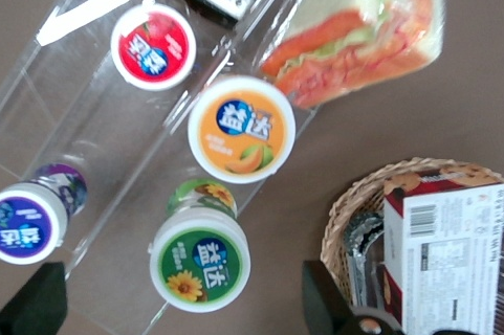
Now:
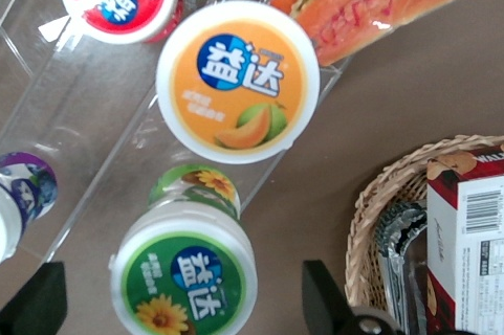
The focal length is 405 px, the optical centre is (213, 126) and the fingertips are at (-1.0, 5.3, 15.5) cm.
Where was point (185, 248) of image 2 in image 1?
[202, 239]
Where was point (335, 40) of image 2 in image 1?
[310, 93]
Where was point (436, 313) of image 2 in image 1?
[390, 302]
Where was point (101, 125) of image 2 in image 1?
[124, 143]
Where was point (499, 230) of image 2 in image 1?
[435, 235]
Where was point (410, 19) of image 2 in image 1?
[359, 86]
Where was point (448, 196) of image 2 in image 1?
[398, 208]
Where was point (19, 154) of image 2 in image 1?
[58, 165]
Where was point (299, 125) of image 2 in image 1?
[281, 158]
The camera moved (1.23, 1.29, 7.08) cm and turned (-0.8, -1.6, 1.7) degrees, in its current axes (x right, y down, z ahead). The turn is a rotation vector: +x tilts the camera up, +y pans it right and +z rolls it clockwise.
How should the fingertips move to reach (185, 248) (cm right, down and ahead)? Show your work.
In image 1: (202, 239)
Lens distortion: small
Without the rotation = (202, 239) rotated by (0.8, 1.6, -1.7) degrees = (217, 233)
Parallax in x = 217 - 185 = 32 px
Pixels from centre = 217 - 213 = 4 px
Depth = (focal length * move right - pixels from centre * move ahead) / parallax = (405 * 1.23 - 4 * 7.08) / 32 = (498.15 - 28.32) / 32 = 469.83 / 32 = 14.7 cm
Right of the camera = (x - centre x) * depth / focal length = (185 - 213) * 14.7 / 405 = -1.0 cm
Down from the camera = (y - centre y) * depth / focal length = (248 - 126) * 14.7 / 405 = 4.4 cm
From the fingertips = (right, down, depth) - fingertips = (-1.0, 4.4, 14.7) - (-1.0, 5.3, 15.5) = (0.0, -0.9, -0.8) cm
Between the fingers? yes
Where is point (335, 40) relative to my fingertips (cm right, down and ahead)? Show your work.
In image 1: (310, 93)
Lens distortion: small
Without the rotation = (310, 93) rotated by (0.8, 1.6, -1.7) degrees = (321, 84)
Parallax in y = 84 - 40 = 44 px
Pixels from centre = 84 - 126 = -42 px
Depth = (focal length * move down - pixels from centre * move ahead) / parallax = (405 * 1.29 - (-42) * 7.08) / 44 = (522.45 - (-297.36)) / 44 = 819.81 / 44 = 18.6 cm
Right of the camera = (x - centre x) * depth / focal length = (335 - 213) * 18.6 / 405 = 5.6 cm
Down from the camera = (y - centre y) * depth / focal length = (40 - 126) * 18.6 / 405 = -3.9 cm
From the fingertips = (right, down, depth) - fingertips = (5.6, -3.9, 18.6) - (-1.0, 5.3, 15.5) = (6.6, -9.2, 3.1) cm
Between the fingers? no
